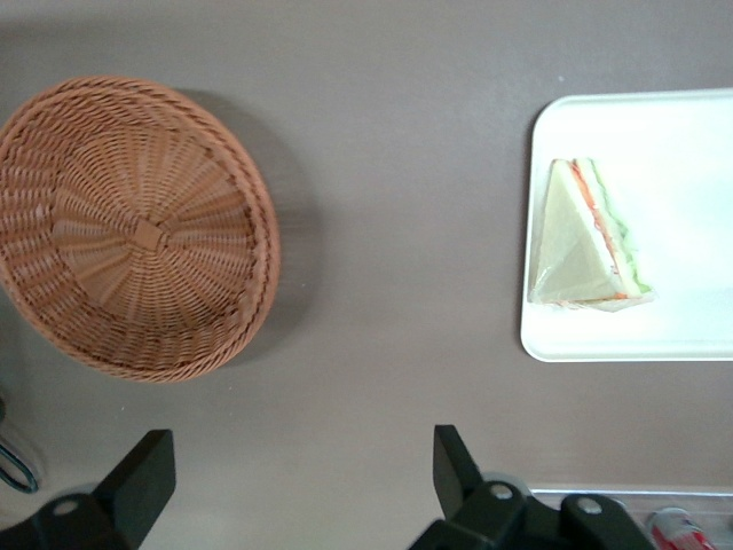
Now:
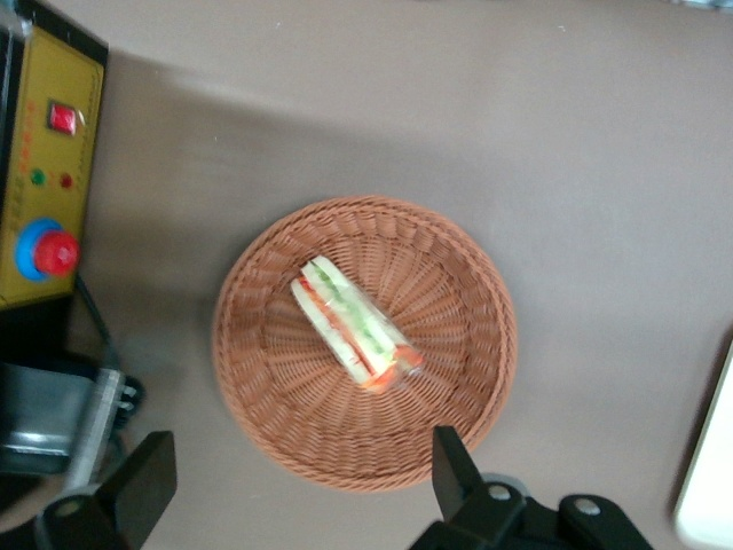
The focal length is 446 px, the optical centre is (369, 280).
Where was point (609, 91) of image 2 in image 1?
out of view
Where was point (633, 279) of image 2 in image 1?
[406, 100]
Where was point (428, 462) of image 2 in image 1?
[229, 338]
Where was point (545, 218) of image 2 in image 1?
[290, 57]
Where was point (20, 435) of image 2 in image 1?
out of view
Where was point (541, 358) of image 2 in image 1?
[334, 211]
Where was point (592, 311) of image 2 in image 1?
[372, 147]
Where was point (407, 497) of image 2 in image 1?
[253, 380]
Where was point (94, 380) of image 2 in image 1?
out of view
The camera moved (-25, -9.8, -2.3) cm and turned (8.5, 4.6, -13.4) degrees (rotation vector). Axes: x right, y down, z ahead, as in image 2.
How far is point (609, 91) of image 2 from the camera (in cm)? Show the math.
Match in image 1: out of view, so can't triangulate
Depth by eye ≈ 44.8 cm
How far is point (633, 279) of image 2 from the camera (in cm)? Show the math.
Match in image 1: (406, 100)
Lens distortion: small
Corrected for the turn = (406, 100) rotated by (-8.5, -4.6, 13.4) degrees = (401, 182)
Shift in x = 401 − 633 = -232 px
Pixels from centre = 401 − 369 = 32 px
Depth = (focal length × move right − pixels from centre × move ahead) / shift = (446 × (-25) − 32 × (-2.3)) / (-232) = (-11150 − (-73.6)) / (-232) = -11076.4 / (-232) = 47.7 cm
